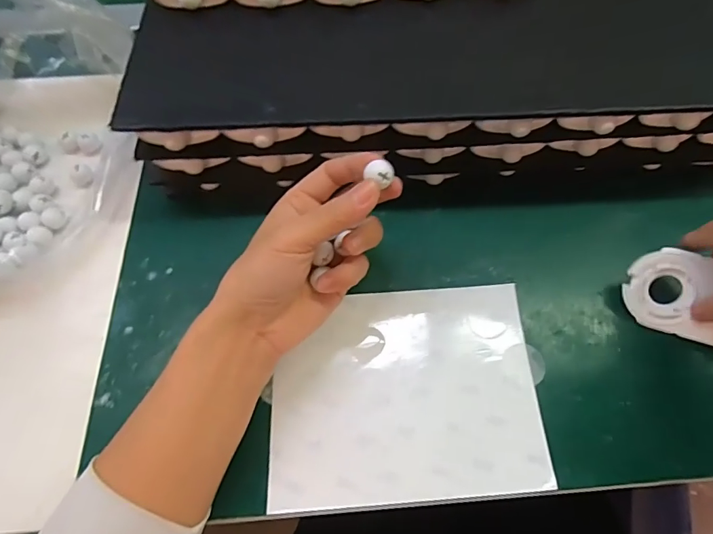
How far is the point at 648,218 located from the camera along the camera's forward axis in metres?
0.34

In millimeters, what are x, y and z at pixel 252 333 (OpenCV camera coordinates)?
(-57, 37, 263)

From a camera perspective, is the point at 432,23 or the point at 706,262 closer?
the point at 706,262

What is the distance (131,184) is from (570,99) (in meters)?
0.44

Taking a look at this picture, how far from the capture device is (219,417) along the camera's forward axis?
26.1 centimetres

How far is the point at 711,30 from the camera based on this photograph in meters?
0.37

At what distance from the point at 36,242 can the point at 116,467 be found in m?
0.20

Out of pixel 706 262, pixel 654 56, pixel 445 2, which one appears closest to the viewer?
pixel 706 262

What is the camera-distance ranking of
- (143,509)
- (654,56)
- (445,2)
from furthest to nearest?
1. (654,56)
2. (445,2)
3. (143,509)

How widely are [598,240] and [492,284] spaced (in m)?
0.09

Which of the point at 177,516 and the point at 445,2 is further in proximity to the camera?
the point at 445,2

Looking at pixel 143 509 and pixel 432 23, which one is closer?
pixel 143 509

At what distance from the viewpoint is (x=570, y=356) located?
308 millimetres

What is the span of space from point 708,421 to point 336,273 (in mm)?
265

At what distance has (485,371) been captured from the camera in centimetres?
30.7

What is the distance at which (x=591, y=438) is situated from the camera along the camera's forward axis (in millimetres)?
284

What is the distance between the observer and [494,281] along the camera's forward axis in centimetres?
33.7

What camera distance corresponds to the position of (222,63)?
1.158 feet

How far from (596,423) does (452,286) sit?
13.1 cm

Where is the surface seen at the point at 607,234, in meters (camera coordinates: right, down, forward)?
(0.197, -0.026, 0.342)

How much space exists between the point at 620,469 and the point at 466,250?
0.18 m

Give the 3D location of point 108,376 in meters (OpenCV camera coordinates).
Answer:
(-0.167, 0.074, 0.328)

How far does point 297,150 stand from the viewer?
34.2 centimetres
